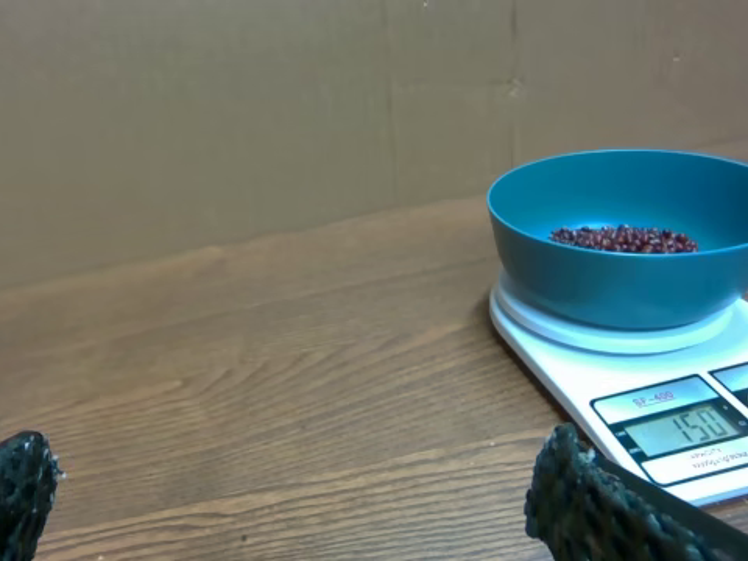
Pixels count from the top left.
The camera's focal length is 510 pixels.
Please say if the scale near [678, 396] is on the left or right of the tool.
right
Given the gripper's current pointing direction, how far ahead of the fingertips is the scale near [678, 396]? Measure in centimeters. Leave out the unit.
15.2
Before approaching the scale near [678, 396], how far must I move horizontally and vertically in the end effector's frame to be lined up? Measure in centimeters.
21.0 right, then 10.7 down
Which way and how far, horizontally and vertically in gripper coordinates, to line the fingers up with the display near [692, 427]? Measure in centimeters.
20.6 right, then 11.2 down
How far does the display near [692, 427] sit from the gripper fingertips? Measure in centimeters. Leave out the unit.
27.0
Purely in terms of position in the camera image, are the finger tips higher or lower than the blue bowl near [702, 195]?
lower
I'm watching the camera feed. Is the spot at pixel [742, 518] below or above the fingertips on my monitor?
below
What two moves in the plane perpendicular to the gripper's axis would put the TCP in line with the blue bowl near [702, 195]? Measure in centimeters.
27.8 right, then 2.6 down
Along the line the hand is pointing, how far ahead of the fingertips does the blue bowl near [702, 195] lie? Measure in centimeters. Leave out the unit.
26.8
